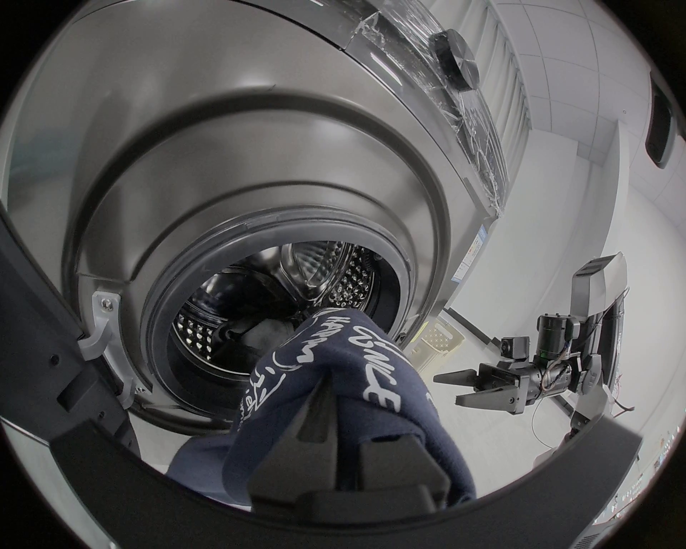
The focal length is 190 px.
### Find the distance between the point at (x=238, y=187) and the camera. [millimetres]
approximately 92 millimetres

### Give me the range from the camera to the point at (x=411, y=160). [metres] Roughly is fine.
approximately 0.13 metres

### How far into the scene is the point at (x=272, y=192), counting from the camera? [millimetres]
approximately 103 millimetres

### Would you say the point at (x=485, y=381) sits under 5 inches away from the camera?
nope

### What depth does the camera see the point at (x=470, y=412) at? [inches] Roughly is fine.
approximately 30 inches

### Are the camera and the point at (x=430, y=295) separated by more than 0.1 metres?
yep

